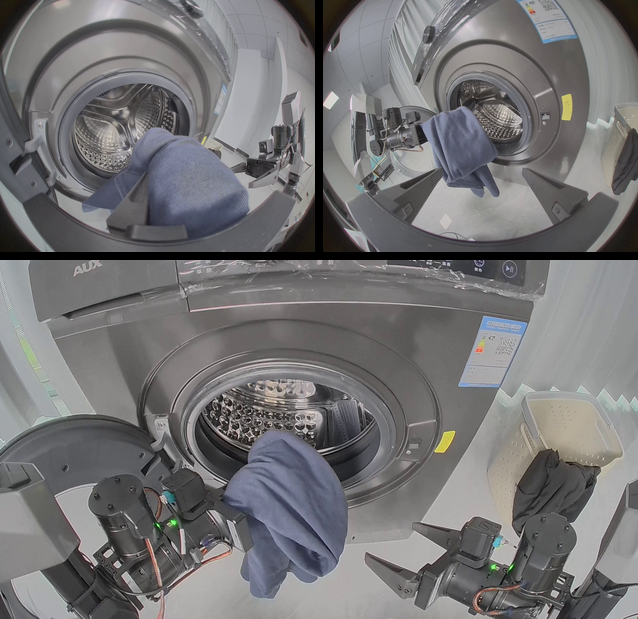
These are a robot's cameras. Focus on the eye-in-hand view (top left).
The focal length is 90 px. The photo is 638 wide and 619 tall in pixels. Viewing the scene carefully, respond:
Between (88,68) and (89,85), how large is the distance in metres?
0.024

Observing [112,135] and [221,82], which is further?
[112,135]

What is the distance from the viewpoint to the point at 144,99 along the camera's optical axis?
432 mm

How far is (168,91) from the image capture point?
154 millimetres

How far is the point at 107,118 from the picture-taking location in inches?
14.73

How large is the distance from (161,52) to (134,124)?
0.383 metres

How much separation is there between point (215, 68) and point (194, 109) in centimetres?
13.4

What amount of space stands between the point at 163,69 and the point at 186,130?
171 millimetres

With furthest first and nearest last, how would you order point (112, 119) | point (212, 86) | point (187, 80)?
point (112, 119)
point (212, 86)
point (187, 80)

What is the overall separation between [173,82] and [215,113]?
0.230m

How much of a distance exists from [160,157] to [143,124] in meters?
0.431

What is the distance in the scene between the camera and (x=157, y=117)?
1.812 feet

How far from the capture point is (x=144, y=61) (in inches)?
4.25

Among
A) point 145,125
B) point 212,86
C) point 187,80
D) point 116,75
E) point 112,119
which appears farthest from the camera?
point 145,125

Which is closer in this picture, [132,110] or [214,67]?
[214,67]

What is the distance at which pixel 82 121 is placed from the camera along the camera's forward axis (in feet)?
1.056

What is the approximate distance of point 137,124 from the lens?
1.520 feet

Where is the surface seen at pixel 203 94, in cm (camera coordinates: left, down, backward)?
(-12.2, -8.2, -20.3)

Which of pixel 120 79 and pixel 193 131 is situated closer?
pixel 120 79

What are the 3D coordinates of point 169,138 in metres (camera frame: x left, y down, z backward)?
(-0.010, 0.011, -0.077)

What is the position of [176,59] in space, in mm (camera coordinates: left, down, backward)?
(-34, -121, -128)

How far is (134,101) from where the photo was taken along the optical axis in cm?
39.9

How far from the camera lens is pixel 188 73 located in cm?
15.4
